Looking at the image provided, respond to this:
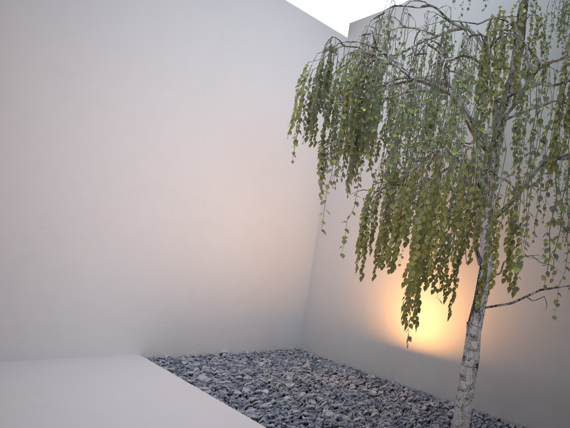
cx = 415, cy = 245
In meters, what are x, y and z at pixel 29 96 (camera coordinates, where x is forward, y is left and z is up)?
(2.98, 2.49, 0.95)

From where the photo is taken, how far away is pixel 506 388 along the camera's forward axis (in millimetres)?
3192

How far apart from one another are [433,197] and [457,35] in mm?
2659

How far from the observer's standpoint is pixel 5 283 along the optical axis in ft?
9.72

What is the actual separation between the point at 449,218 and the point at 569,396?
1.78 metres

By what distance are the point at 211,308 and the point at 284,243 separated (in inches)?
34.8

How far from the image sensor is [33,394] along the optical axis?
8.16ft

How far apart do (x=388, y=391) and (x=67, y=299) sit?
2.35 m

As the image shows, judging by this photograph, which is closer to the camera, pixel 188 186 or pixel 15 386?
pixel 15 386

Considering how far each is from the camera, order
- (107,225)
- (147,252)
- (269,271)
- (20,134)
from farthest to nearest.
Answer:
(269,271)
(147,252)
(107,225)
(20,134)

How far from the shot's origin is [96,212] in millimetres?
3307

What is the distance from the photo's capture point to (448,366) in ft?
11.5

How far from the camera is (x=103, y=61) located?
10.7 feet

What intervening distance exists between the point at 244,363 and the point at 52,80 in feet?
7.87

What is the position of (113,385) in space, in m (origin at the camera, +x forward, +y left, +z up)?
(2.80, 1.79, -0.83)

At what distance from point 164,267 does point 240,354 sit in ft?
3.34

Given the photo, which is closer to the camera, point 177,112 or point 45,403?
point 45,403

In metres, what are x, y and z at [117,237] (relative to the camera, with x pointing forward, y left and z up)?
(3.42, 2.19, 0.06)

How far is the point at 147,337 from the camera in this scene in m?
3.62

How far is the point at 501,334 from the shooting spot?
3.27 m

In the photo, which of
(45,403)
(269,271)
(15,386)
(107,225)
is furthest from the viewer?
(269,271)

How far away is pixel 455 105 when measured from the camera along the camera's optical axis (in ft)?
6.15
